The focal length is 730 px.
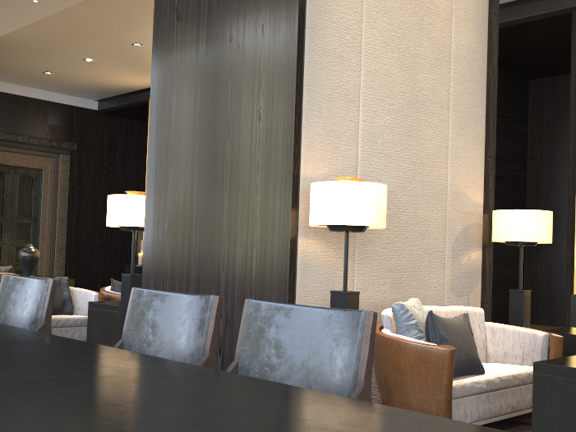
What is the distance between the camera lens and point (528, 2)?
31.7 ft

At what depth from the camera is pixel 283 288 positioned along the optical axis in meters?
3.72

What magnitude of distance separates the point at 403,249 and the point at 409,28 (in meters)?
1.36

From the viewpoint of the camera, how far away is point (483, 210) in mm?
5229

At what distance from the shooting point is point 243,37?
405 centimetres

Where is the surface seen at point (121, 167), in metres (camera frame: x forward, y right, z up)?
(17.04, -3.96, 1.14)

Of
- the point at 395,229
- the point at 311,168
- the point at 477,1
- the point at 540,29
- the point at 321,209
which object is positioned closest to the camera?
the point at 321,209

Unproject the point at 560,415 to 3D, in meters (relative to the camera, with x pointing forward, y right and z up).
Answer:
(3.27, 1.19, -0.87)

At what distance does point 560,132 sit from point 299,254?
968 centimetres

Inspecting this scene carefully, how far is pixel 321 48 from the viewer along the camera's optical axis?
13.0 ft

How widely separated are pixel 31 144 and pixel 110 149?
204cm

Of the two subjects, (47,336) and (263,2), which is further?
(263,2)

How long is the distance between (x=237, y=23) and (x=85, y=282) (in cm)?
1320

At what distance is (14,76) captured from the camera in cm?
1441

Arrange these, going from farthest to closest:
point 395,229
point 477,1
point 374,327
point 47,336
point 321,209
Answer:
1. point 477,1
2. point 395,229
3. point 321,209
4. point 47,336
5. point 374,327

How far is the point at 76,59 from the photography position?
512 inches

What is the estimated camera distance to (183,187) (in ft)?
14.2

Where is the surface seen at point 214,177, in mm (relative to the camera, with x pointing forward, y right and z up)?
(4145, -424, 218)

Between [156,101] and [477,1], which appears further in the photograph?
[477,1]

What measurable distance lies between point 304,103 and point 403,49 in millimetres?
1004

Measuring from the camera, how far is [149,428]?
1.01m

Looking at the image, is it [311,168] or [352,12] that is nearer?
[311,168]

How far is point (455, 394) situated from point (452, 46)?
2.38m
